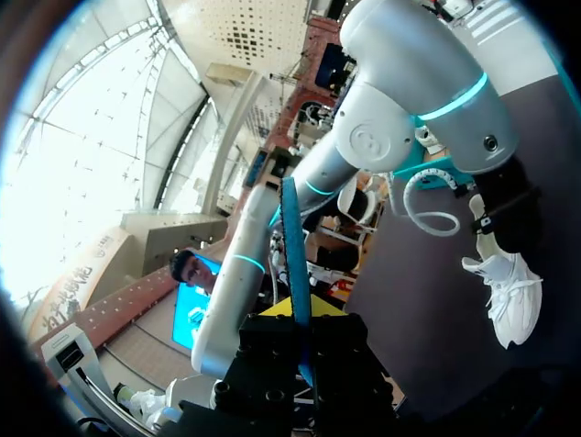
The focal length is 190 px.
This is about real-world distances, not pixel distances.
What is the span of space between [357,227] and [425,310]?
196.8cm

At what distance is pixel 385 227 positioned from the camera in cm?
83.1

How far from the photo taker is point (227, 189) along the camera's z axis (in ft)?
24.571

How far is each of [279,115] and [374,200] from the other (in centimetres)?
563.5

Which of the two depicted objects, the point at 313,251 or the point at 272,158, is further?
the point at 272,158

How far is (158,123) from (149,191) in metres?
2.398

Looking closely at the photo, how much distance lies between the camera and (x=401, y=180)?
807 mm

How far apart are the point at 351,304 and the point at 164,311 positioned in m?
3.281

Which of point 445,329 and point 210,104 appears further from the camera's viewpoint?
point 210,104

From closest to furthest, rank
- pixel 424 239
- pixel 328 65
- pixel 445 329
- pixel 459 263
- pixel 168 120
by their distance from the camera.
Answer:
pixel 445 329
pixel 459 263
pixel 424 239
pixel 328 65
pixel 168 120

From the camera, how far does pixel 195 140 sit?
6.522 m

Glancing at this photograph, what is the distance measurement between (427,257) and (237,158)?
7.668 m

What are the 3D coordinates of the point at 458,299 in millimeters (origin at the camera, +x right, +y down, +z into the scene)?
(420, 203, 314)

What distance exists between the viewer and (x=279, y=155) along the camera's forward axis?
6.532 meters

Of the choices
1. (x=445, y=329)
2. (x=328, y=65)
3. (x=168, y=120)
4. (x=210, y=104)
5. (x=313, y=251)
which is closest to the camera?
(x=445, y=329)

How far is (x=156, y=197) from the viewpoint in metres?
5.906

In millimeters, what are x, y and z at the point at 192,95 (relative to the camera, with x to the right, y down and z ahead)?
(-3842, -4743, 5625)

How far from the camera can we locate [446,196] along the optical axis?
487 mm

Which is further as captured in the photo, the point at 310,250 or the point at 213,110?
the point at 213,110

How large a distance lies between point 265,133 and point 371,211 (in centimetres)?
632.9

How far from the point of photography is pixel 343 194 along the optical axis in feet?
5.662

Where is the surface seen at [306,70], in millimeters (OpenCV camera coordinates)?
(414, -4781, 4865)

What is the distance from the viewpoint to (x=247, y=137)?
7139mm
